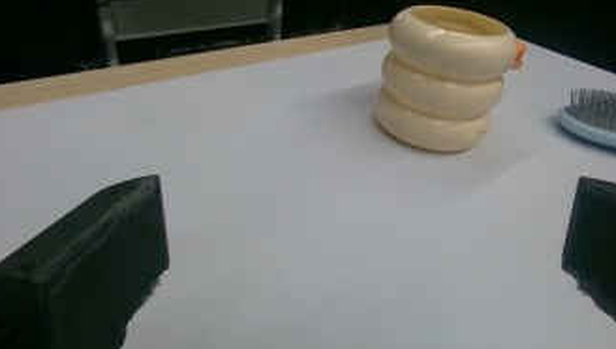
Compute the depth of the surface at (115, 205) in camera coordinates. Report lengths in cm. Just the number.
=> 7.3
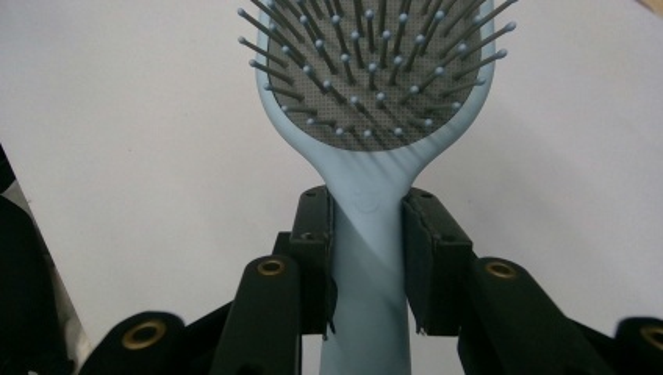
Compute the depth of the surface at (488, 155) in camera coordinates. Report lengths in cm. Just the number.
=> 24.7
